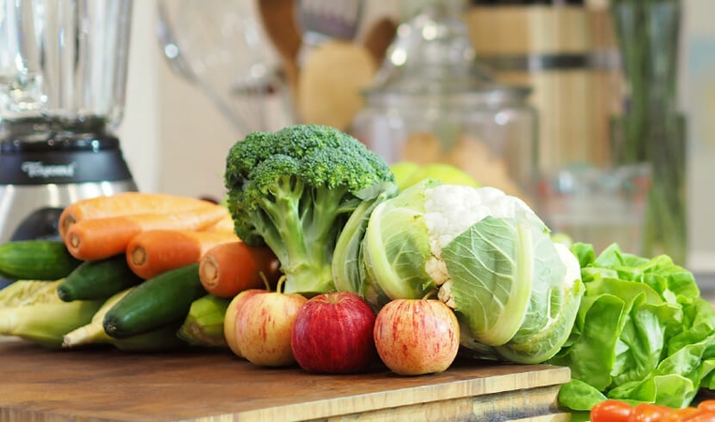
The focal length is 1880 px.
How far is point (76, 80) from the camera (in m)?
1.969
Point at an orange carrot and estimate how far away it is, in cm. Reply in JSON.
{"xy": [129, 228], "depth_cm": 173.3}
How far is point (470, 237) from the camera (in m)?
1.515
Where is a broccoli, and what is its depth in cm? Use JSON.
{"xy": [299, 196], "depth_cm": 160.9}
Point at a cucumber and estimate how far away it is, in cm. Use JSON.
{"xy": [155, 303], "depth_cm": 165.2}
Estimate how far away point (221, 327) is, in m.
1.655
